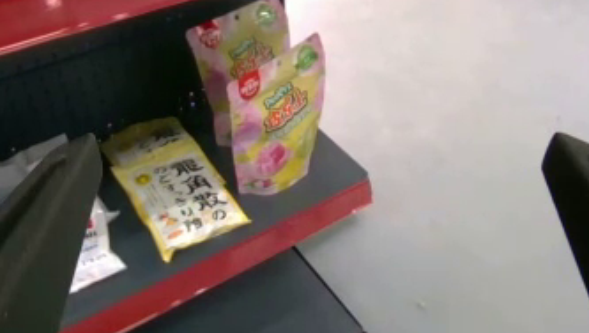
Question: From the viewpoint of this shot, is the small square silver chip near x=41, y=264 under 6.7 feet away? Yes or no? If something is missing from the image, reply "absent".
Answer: absent

